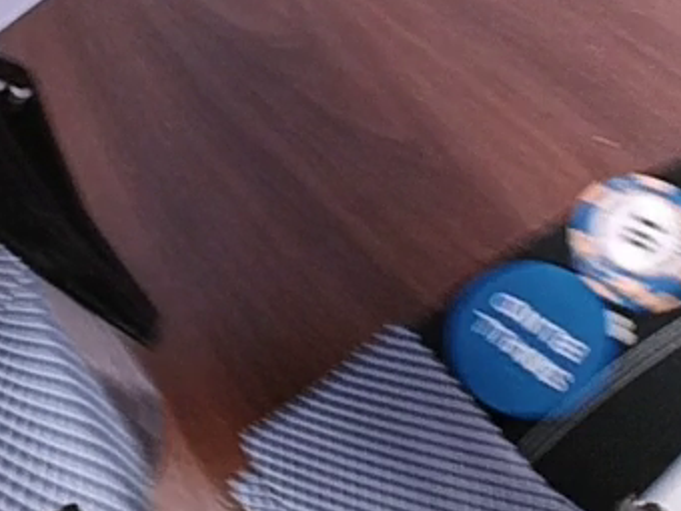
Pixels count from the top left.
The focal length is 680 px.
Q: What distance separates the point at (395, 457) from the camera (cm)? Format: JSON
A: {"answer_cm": 18.8}
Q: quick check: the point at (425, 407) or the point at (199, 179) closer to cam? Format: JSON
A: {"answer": "point at (425, 407)"}
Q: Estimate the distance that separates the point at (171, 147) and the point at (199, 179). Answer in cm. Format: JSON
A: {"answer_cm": 2.5}
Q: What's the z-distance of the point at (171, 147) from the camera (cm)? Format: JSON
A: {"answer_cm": 27.6}
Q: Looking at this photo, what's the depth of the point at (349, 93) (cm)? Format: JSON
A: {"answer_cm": 26.4}
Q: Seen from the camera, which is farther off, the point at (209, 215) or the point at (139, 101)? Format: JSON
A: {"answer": "point at (139, 101)"}
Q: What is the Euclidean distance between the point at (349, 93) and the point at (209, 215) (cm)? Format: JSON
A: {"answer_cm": 7.3}
